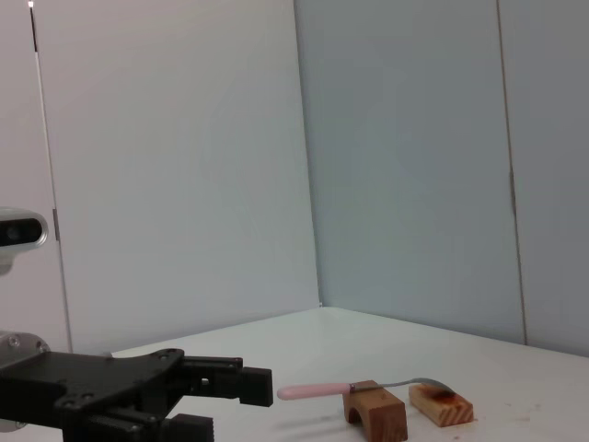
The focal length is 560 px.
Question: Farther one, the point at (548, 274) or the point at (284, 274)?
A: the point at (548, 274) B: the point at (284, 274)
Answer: B

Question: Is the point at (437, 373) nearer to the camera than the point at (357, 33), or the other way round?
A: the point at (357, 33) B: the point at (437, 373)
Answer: B

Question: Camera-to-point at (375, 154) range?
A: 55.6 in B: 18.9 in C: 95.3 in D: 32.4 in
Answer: D

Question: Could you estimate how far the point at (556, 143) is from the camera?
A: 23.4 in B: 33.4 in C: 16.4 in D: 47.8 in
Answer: A

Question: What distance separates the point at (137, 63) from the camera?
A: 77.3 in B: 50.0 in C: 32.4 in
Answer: C

